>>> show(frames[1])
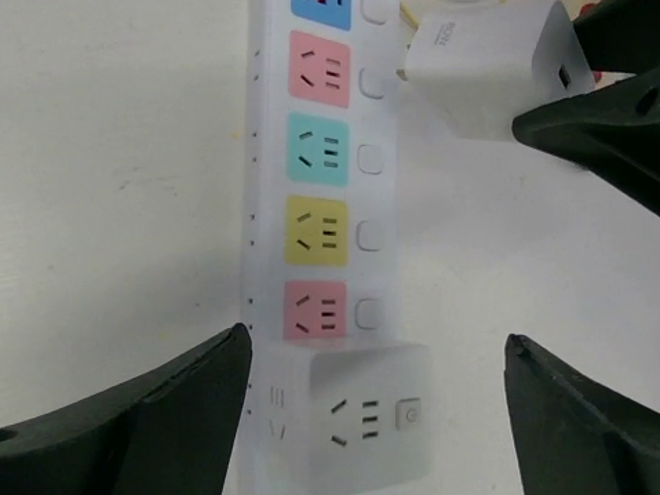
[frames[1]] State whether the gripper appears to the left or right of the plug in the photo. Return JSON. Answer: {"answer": "left"}
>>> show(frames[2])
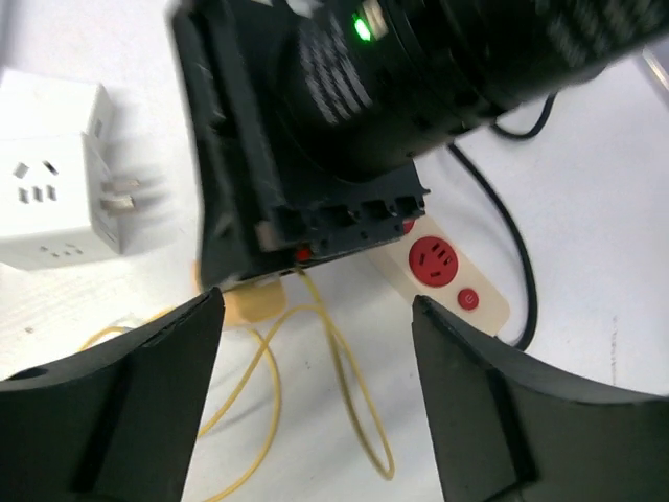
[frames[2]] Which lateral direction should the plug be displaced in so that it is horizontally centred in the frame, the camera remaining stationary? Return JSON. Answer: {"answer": "right"}
